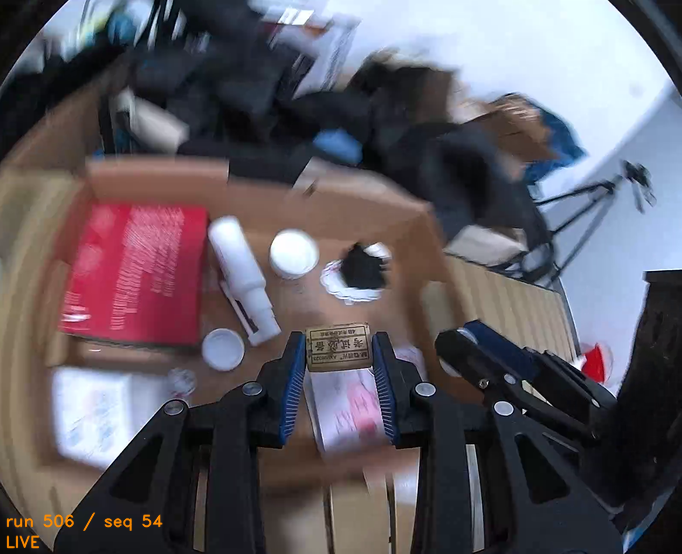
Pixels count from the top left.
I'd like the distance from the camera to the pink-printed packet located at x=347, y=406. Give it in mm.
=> Approximately 174 mm.
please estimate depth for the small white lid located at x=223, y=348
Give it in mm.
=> Approximately 165 mm.
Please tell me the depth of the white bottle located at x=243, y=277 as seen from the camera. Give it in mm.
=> Approximately 180 mm.
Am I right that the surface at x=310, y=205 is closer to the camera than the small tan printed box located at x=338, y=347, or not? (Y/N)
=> N.
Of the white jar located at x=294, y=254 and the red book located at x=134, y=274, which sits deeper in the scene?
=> The white jar.
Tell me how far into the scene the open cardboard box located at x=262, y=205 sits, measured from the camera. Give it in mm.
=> Approximately 204 mm.
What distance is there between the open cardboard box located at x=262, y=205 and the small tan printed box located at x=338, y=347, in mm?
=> Approximately 134 mm.
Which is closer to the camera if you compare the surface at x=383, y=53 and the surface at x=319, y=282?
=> The surface at x=319, y=282.
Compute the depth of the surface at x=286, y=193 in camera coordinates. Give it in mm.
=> Approximately 200 mm.
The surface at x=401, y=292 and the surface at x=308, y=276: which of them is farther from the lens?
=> The surface at x=401, y=292.
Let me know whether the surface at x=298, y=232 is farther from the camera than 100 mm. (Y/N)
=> Y.
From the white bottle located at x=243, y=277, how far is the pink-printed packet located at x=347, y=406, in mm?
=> Approximately 118 mm.
